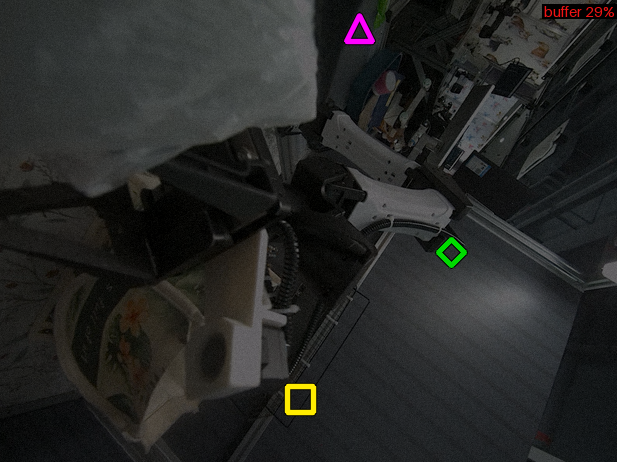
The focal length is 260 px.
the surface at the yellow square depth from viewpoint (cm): 65.1
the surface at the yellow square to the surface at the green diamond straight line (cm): 58.9
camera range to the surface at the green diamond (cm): 79.1
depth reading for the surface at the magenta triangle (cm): 71.1
